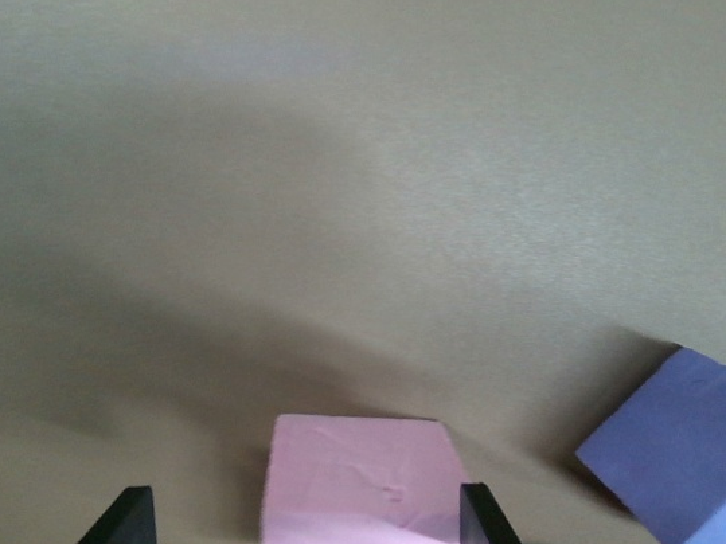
> If a detector's box slid from the purple block at (680, 453) onto the pale pink block at (360, 497) by mistake, did it slide right or left?
left
> In a pixel editor, which arrow, right or left, would you hold to drag a marker placed on the pale pink block at (360, 497) over to the purple block at (680, 453)?
right
